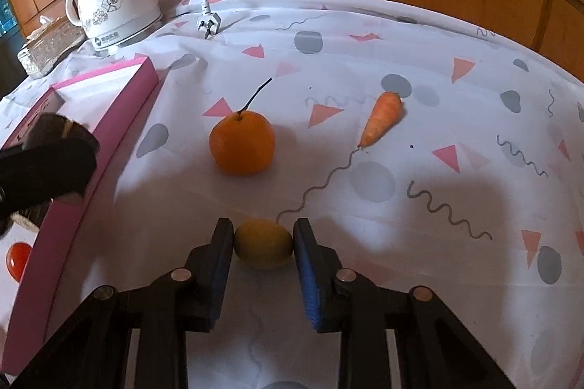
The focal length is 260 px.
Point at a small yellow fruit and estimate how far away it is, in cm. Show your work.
Pixel: (263, 243)
Edge pixels: (263, 218), (263, 269)
Span in pixels = 269 - 218 = 51 px
Real span ≈ 2.3 cm
Distance from the camera = focal length * real span / span in pixels = 260 * 2.3 / 51 = 11.7 cm
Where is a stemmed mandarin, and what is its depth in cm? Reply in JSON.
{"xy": [241, 142], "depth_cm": 14.8}
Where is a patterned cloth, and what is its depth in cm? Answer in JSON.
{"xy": [458, 123], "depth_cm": 17.6}
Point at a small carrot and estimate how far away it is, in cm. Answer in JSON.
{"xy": [382, 119], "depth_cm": 17.4}
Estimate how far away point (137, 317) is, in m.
0.06
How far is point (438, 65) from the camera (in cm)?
20.5
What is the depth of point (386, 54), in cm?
22.6
